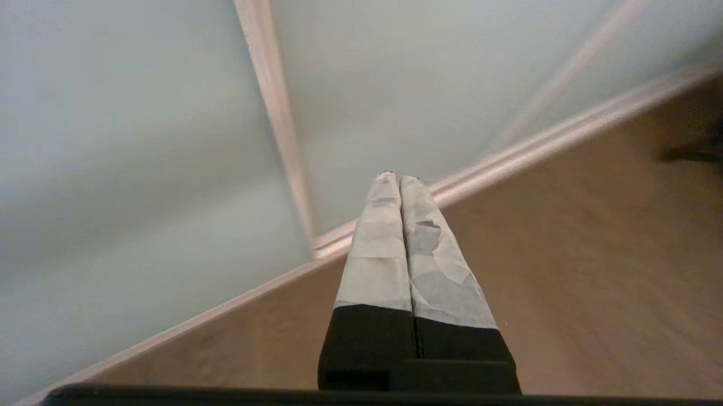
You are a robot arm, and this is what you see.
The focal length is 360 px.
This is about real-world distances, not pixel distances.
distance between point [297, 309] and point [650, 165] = 103.0 cm.
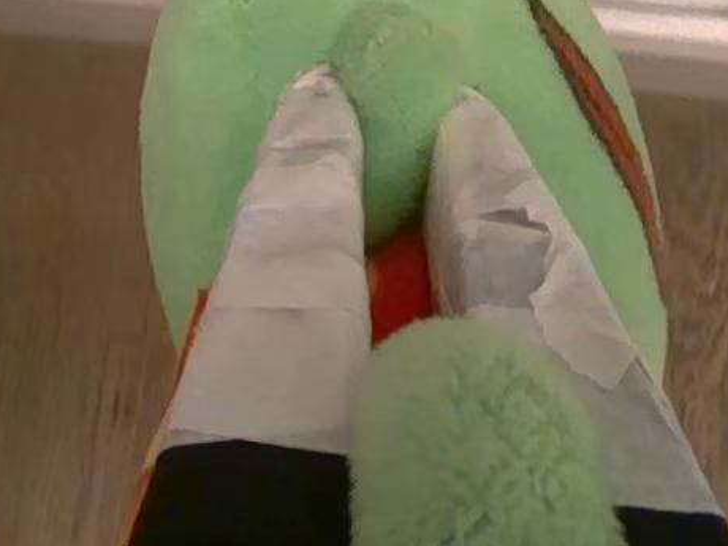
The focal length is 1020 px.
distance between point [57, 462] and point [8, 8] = 32.5 cm.
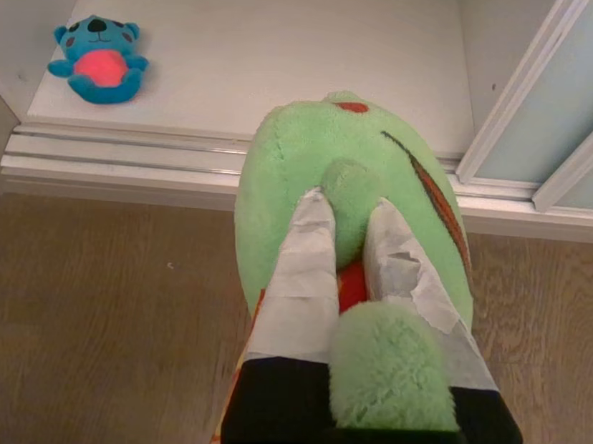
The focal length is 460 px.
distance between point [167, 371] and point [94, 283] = 19.3 cm.
